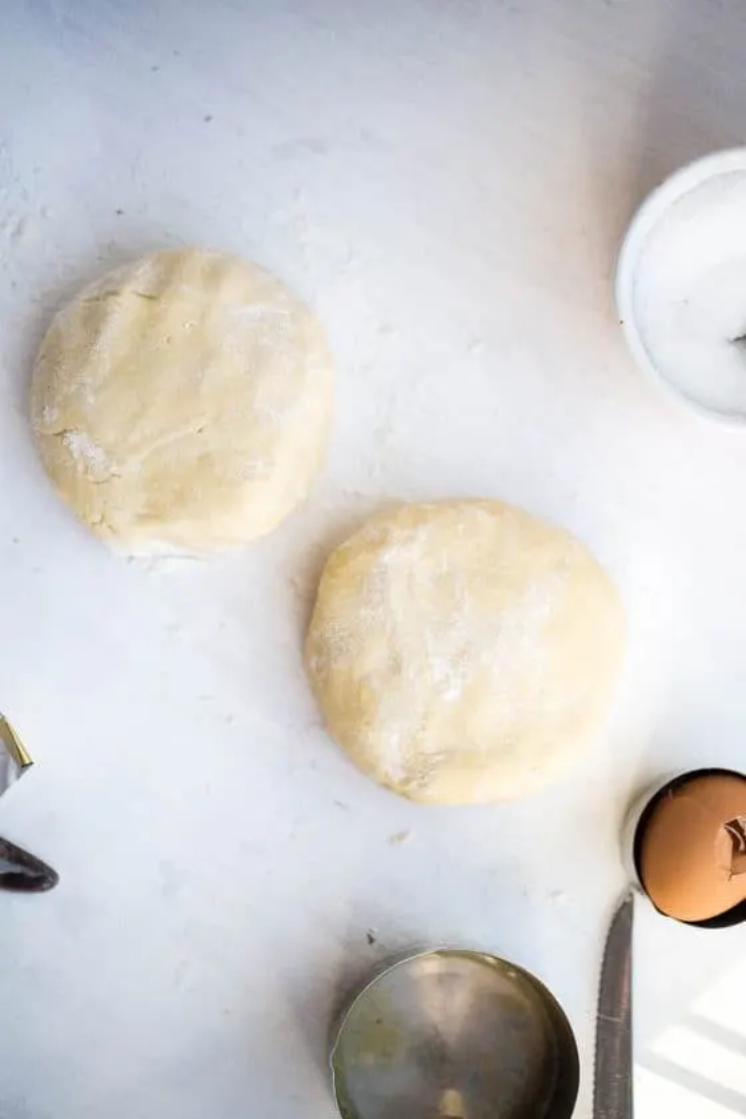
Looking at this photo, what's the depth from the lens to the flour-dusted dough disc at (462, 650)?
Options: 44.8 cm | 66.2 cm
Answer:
66.2 cm
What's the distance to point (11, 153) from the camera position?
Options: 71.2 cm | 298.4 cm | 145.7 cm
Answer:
71.2 cm
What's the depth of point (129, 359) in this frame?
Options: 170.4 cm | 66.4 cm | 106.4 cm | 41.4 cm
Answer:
66.4 cm
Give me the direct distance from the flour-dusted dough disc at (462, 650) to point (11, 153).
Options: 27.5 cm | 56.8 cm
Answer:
27.5 cm
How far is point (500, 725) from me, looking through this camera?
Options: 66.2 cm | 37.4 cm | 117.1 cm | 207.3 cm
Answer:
66.2 cm
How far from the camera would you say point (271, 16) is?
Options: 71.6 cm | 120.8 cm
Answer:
71.6 cm
